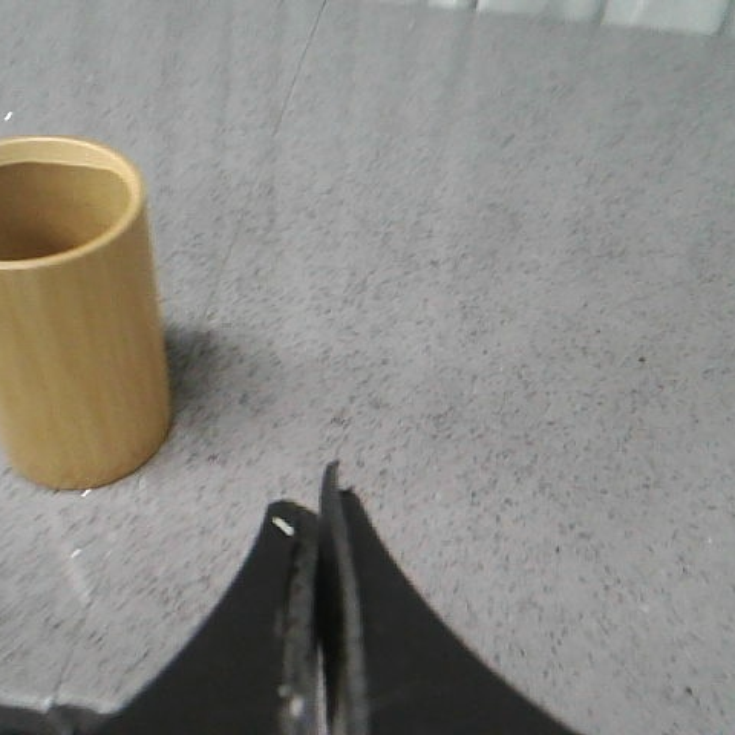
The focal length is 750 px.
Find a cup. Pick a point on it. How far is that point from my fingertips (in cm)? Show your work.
Where the fingertips would meet: at (320, 556), depth ~ 11.7 cm
Cup: at (28, 225), depth ~ 32.1 cm
Ahead = object depth - fingertip depth = 32.1 - 11.7 = 20.4 cm
Right of the fingertips ~ -11.9 cm
Down from the fingertips ~ -8.5 cm
Distance = sqrt(ahead**2 + right**2 + down**2) = sqrt(20.4**2 + (-11.9)**2 + (-8.5)**2) = 25.1 cm
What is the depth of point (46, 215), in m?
0.321
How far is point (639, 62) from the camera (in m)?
0.632
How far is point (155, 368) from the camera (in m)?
0.323
